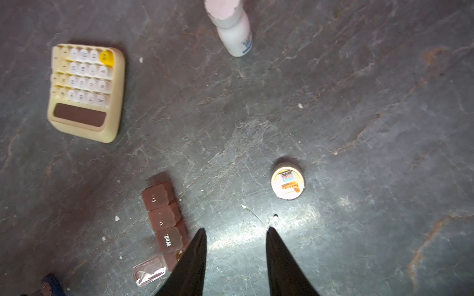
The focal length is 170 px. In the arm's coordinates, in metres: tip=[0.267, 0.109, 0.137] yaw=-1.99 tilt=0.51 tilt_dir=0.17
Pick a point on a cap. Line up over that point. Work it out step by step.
Cap: pixel (287, 181)
Where the gripper would land: (261, 180)
Offset right in the picture ≈ 0.033 m
Offset up in the picture ≈ 0.004 m
Picture right, in the arm's axes = (cos(yaw), sin(yaw)) = (cos(-1.99), sin(-1.99)) = (-0.407, -0.913)
Picture up, in the arm's axes = (-sin(yaw), cos(yaw)) = (0.913, -0.407)
Move = offset right * picture right + offset up * picture up = 0.033 * (-0.407, -0.913) + 0.004 * (0.913, -0.407) = (-0.010, -0.032) m
New position = tip + move = (0.267, 0.109) + (-0.010, -0.032) = (0.257, 0.077) m
Length of the move = sqrt((-0.010)^2 + (-0.032)^2) = 0.034 m
Lined up before moving (within 0.02 m)? 0.034 >= 0.02, so no
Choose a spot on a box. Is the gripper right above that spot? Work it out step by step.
Box: pixel (164, 217)
Where the gripper would land: (261, 180)
Offset right in the picture ≈ -0.126 m
Offset up in the picture ≈ -0.051 m
Picture right, in the arm's axes = (cos(yaw), sin(yaw)) = (cos(-1.99), sin(-1.99)) = (-0.407, -0.913)
Picture up, in the arm's axes = (-sin(yaw), cos(yaw)) = (0.913, -0.407)
Move = offset right * picture right + offset up * picture up = -0.126 * (-0.407, -0.913) + (-0.051) * (0.913, -0.407) = (0.005, 0.136) m
New position = tip + move = (0.267, 0.109) + (0.005, 0.136) = (0.272, 0.245) m
Length of the move = sqrt(0.005^2 + 0.136^2) = 0.136 m
Lined up (within 0.02 m)? 0.136 >= 0.02, so no
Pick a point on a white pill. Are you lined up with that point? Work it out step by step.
White pill: pixel (275, 217)
Where the gripper would land: (261, 180)
Offset right in the picture ≈ 0.019 m
Offset up in the picture ≈ -0.044 m
Picture right, in the arm's axes = (cos(yaw), sin(yaw)) = (cos(-1.99), sin(-1.99)) = (-0.407, -0.913)
Picture up, in the arm's axes = (-sin(yaw), cos(yaw)) = (0.913, -0.407)
Move = offset right * picture right + offset up * picture up = 0.019 * (-0.407, -0.913) + (-0.044) * (0.913, -0.407) = (-0.048, 0.001) m
New position = tip + move = (0.267, 0.109) + (-0.048, 0.001) = (0.219, 0.110) m
Length of the move = sqrt((-0.048)^2 + 0.001^2) = 0.048 m
Lined up (within 0.02 m)? 0.048 >= 0.02, so no
